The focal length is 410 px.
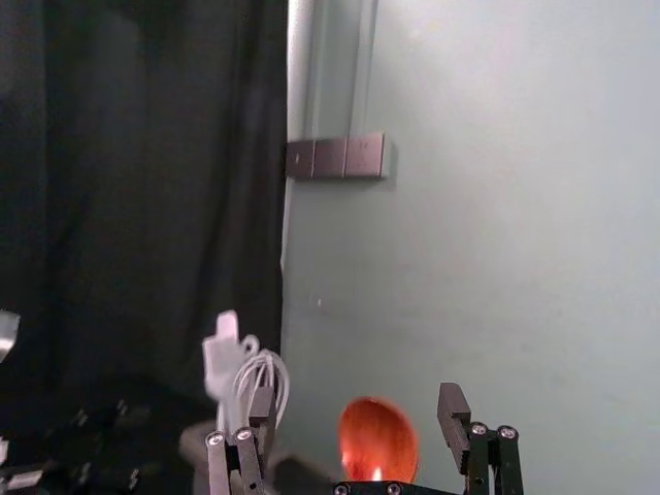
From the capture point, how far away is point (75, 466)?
0.37m

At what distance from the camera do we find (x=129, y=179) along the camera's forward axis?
0.81 metres

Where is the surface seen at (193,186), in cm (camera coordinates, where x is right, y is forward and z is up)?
(-29.6, 88.4, 13.6)

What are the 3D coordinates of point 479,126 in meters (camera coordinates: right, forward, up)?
(0.277, 0.748, 0.226)

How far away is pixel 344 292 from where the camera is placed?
91.4cm

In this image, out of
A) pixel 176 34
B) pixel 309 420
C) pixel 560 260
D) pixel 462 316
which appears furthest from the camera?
pixel 309 420

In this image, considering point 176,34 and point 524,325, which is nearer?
point 524,325

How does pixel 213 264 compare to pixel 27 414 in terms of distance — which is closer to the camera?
pixel 27 414

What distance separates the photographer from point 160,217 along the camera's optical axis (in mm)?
850

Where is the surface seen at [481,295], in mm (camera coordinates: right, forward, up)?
(278, 743, -86)

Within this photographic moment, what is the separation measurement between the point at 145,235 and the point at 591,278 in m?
0.82

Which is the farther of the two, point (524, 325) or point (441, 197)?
point (441, 197)

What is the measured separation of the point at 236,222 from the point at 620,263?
74.4 centimetres

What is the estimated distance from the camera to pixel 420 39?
81.5 cm

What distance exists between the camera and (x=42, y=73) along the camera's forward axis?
677 mm

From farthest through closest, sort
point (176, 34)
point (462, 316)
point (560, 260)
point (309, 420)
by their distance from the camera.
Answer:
1. point (309, 420)
2. point (176, 34)
3. point (462, 316)
4. point (560, 260)

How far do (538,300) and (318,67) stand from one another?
0.71m

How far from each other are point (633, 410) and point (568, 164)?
15.56 inches

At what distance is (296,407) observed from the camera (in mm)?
994

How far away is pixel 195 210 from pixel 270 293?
0.26 m

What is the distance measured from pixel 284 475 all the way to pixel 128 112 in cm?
74.3

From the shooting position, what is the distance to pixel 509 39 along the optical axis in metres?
0.72

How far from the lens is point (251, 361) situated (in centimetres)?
33.1
